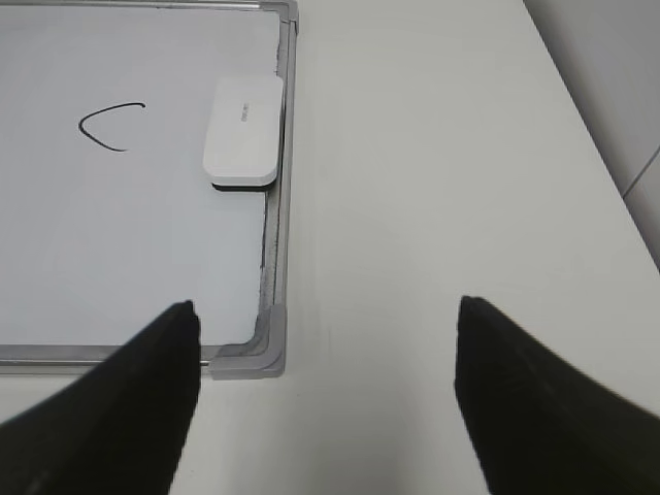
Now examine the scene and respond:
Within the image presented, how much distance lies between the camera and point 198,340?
119 mm

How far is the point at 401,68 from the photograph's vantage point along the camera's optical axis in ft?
1.766

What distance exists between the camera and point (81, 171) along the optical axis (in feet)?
1.404

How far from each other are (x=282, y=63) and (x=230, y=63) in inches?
2.09

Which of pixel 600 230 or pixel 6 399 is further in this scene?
pixel 600 230

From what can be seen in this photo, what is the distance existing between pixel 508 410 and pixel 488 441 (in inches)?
0.55

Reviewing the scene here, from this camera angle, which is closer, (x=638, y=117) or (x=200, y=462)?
(x=200, y=462)

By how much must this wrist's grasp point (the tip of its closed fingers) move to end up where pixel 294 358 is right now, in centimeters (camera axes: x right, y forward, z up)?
(-2.5, 22.2, -6.2)

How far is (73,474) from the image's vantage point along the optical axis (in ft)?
0.200

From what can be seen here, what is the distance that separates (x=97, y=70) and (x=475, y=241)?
40.1 cm

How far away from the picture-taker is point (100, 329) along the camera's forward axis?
342 mm

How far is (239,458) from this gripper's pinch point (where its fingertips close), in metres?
0.221

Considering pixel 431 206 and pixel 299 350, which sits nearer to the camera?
pixel 299 350

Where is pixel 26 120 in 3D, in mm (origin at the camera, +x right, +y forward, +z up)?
(-277, 462, 98)

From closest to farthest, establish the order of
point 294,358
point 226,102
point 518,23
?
point 294,358 < point 226,102 < point 518,23

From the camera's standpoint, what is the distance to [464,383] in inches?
4.55

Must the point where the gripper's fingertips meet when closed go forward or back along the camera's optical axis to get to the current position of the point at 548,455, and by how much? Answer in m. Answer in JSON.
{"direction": "back", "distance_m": 0.042}

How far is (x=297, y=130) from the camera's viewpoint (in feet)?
1.561

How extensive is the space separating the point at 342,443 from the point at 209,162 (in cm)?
23.8

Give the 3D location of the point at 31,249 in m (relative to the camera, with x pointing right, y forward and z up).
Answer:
(-0.223, 0.379, -0.015)

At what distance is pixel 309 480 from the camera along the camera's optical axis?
0.299m

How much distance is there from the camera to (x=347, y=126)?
0.482 meters

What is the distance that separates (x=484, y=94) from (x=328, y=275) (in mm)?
270

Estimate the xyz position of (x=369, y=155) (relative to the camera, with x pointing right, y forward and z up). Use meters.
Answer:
(0.034, 0.460, 0.067)

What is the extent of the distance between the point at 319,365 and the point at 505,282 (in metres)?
0.156

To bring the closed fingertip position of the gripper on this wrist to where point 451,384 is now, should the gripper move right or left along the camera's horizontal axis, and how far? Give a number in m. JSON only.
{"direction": "right", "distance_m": 0.080}

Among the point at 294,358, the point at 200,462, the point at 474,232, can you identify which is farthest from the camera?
the point at 474,232
